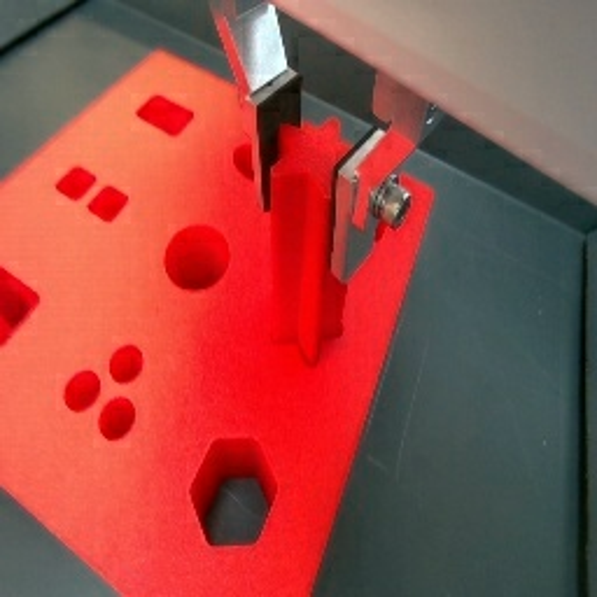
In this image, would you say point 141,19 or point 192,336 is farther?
point 141,19

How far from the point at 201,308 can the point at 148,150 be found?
101 millimetres

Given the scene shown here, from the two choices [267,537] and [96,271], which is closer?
[267,537]

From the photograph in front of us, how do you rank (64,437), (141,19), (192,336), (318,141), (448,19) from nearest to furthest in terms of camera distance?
(448,19) < (318,141) < (64,437) < (192,336) < (141,19)

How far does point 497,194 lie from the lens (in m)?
0.327

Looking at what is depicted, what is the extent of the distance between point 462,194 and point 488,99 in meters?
0.287

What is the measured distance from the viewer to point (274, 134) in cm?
13.4

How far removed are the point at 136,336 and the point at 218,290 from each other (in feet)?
0.145

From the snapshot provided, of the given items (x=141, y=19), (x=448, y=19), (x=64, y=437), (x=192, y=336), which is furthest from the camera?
(x=141, y=19)

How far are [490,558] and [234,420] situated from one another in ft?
0.503

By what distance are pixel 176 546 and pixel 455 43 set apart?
15.2 cm

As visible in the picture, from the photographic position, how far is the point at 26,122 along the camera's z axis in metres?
0.309

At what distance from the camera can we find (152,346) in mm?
177

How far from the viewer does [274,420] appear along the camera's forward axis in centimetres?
16.8

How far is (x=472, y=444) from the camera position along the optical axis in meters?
0.225

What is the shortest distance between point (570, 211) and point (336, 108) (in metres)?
0.218

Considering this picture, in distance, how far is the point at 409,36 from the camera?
0.069 meters

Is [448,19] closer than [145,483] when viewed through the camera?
Yes

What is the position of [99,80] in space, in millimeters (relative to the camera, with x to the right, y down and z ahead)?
(-184, -156, 344)

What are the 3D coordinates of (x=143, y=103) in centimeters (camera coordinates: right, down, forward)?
(-10.5, -10.4, 25.7)

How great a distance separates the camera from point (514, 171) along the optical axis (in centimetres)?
31.5

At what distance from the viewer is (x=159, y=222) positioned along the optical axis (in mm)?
211

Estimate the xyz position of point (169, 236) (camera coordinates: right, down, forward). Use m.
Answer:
(-0.070, -0.026, 0.207)
